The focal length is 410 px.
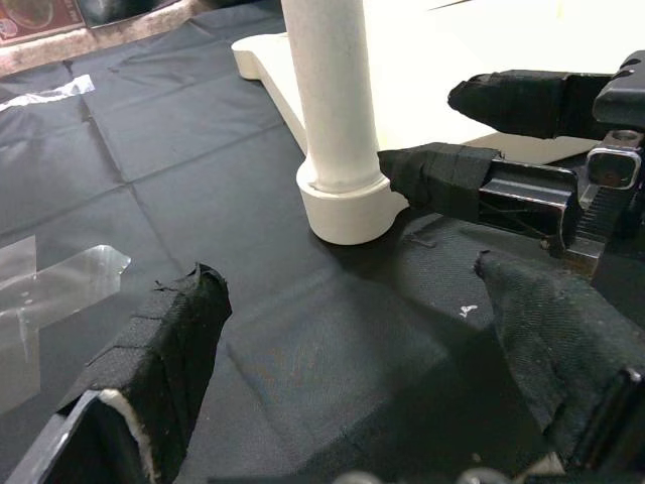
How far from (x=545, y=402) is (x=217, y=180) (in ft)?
0.934

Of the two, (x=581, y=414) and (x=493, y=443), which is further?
(x=493, y=443)

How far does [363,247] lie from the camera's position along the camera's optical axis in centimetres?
23.4

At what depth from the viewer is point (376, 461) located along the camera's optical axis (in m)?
0.149

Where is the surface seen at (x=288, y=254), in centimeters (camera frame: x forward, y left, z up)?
(24.0, 2.1, -0.6)

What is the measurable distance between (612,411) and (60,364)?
22.9 centimetres

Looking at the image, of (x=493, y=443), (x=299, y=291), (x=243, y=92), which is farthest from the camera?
(x=243, y=92)

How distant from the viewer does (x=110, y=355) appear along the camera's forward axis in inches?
2.65

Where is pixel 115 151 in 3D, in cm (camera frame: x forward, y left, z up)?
(38.7, 20.1, 8.9)

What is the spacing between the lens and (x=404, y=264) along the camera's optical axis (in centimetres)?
21.9

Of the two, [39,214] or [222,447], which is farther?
[39,214]

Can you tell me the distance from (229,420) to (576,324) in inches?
5.59

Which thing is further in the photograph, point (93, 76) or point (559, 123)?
point (93, 76)

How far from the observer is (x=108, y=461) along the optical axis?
0.061 m

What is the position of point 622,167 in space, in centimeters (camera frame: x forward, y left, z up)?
(11.7, -8.7, 2.2)

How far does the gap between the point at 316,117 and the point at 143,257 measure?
0.146m

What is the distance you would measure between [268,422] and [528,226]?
0.405ft

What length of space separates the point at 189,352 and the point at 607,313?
0.250 feet

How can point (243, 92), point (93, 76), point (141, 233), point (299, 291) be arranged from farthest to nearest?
point (93, 76) → point (243, 92) → point (141, 233) → point (299, 291)

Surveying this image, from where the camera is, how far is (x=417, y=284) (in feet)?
0.679

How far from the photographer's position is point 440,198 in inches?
6.05

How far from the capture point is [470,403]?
0.160 meters

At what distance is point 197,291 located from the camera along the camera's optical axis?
0.087 metres
